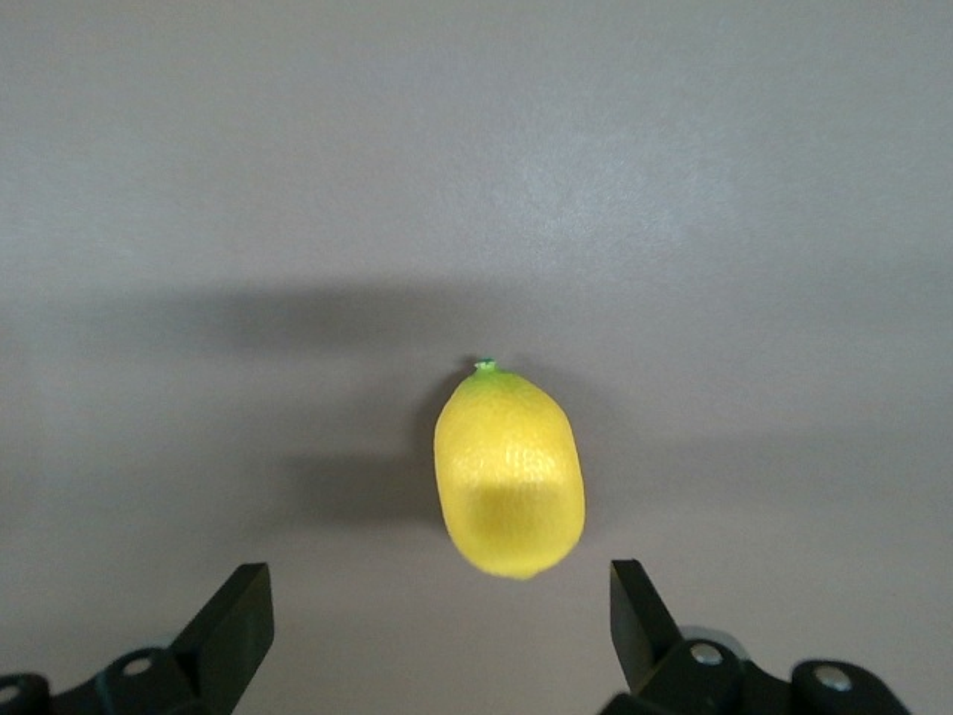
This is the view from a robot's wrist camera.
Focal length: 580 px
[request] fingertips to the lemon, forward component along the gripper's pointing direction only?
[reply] Roughly 5.1cm
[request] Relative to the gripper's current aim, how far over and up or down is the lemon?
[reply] Right by 2.0cm / up by 2.2cm
